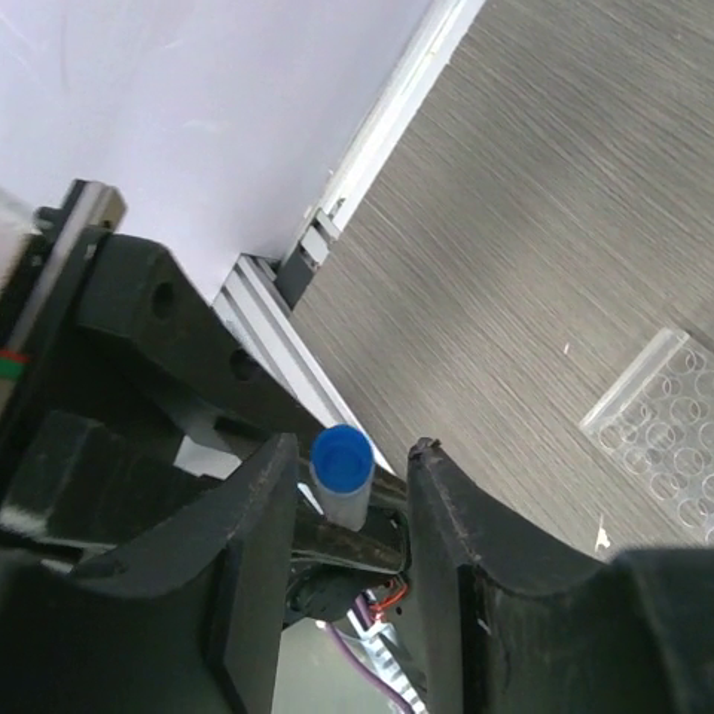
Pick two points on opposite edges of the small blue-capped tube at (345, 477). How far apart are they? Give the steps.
Physical size ≈ 1.2 cm
Opposite edges: (313, 477), (372, 477)
Size in the image = 372 - 313 = 59 px
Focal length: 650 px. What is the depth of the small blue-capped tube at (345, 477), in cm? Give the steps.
Depth = focal length * physical size / size in the image = 650 * 1.2 / 59 = 13.2 cm
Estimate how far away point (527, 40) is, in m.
0.437
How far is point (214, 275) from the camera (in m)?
0.656
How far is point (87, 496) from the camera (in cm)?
11.9
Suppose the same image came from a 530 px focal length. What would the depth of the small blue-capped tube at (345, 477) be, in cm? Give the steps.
Depth = focal length * physical size / size in the image = 530 * 1.2 / 59 = 10.8 cm
